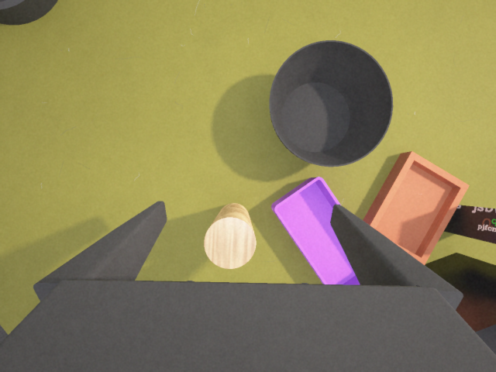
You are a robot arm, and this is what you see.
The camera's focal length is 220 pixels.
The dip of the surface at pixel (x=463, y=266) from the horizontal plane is 90°.
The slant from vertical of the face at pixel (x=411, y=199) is 90°.
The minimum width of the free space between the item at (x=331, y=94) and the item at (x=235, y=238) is 5.6 centimetres.
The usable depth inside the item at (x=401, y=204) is 0.8 centimetres.
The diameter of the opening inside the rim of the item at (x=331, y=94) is 9.1 centimetres.
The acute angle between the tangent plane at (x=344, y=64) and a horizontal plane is 67°.
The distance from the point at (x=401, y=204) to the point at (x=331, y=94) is 12.0 centimetres.
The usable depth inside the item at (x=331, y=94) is 3.4 centimetres.
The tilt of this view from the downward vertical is 2°.
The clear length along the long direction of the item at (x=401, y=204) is 7.2 centimetres.
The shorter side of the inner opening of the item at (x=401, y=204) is 5.0 centimetres.
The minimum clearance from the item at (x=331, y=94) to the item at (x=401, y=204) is 4.7 centimetres.
